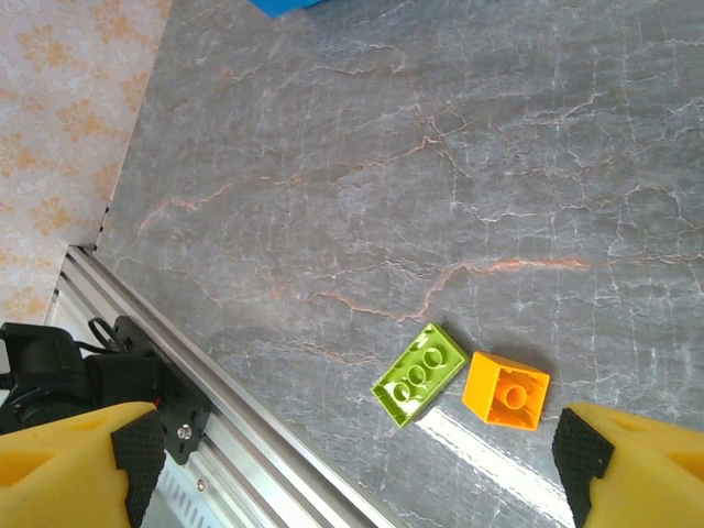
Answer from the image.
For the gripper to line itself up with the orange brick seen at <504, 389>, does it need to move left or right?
Right.
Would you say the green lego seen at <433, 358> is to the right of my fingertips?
Yes.
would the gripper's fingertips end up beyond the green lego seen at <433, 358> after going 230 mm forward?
Yes.
